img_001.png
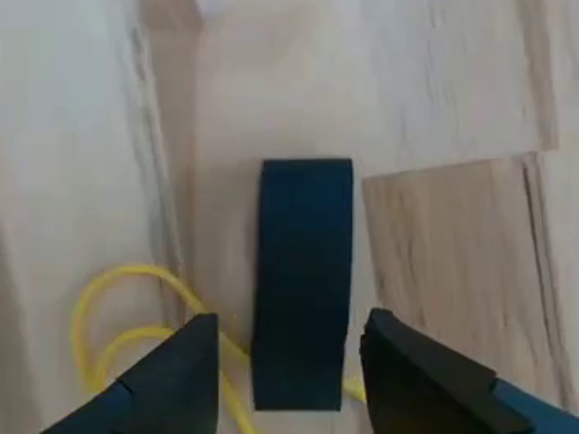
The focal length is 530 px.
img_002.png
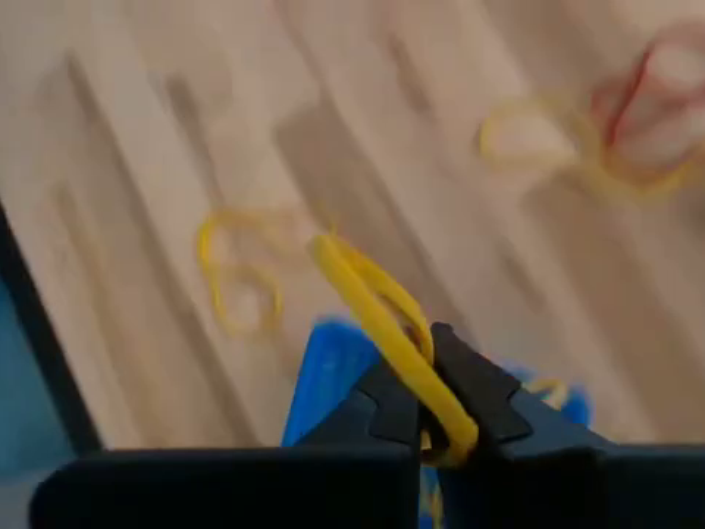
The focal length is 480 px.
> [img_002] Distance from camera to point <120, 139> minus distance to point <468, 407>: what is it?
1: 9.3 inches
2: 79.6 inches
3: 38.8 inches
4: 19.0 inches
1: 9.3 inches
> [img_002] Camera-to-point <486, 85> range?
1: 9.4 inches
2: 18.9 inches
1: 9.4 inches
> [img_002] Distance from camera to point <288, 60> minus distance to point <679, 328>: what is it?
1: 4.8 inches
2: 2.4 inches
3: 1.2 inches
2: 2.4 inches
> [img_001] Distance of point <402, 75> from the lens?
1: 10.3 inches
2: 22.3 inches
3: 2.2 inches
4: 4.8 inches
4: 4.8 inches
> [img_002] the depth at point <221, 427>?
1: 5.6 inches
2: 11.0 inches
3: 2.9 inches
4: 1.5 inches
2: 11.0 inches
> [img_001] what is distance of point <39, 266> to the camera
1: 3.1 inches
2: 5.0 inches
2: 5.0 inches
